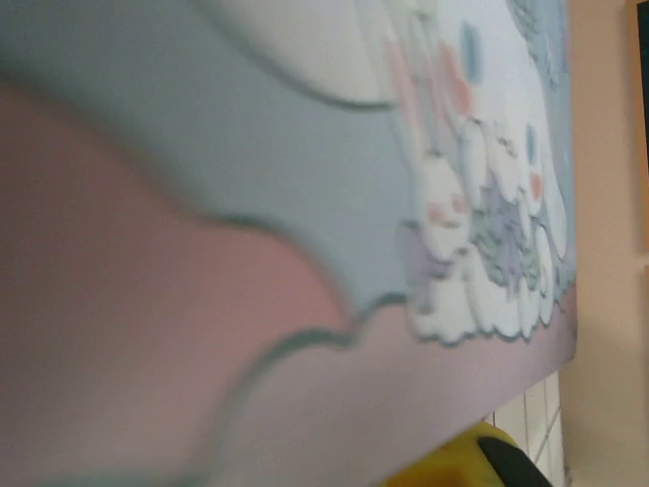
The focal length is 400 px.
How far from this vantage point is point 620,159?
52.4 cm

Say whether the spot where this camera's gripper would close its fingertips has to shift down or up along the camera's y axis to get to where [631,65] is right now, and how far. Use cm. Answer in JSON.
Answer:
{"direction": "up", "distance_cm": 26.9}

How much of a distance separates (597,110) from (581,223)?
0.155 m

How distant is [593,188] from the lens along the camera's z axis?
0.540m

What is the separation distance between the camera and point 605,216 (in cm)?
53.2

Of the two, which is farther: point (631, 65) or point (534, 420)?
point (631, 65)

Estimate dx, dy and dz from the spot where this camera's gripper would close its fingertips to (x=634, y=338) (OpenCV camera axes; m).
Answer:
(0.403, 0.086, 0.421)

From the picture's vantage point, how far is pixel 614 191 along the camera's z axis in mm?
527

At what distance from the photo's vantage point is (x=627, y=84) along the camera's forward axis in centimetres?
52.0

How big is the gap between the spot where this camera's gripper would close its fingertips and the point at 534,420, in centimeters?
40.4

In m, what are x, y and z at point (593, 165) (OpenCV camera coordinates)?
(0.369, -0.109, 0.540)

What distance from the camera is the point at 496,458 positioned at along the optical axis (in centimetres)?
5.8

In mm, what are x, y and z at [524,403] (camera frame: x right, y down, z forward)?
(190, 148, 374)

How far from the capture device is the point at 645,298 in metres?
0.508

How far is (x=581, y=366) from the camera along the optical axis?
0.546 m

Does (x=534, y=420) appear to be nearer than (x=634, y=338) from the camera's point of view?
Yes

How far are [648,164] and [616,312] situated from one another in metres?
0.195

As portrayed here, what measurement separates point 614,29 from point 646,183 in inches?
8.24

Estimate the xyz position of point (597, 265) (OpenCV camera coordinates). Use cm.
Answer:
(37.1, 2.6, 53.6)

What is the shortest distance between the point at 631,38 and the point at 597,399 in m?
0.480

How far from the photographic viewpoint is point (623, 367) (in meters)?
0.521

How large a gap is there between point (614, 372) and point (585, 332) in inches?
2.35

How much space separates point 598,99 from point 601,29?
0.094 metres
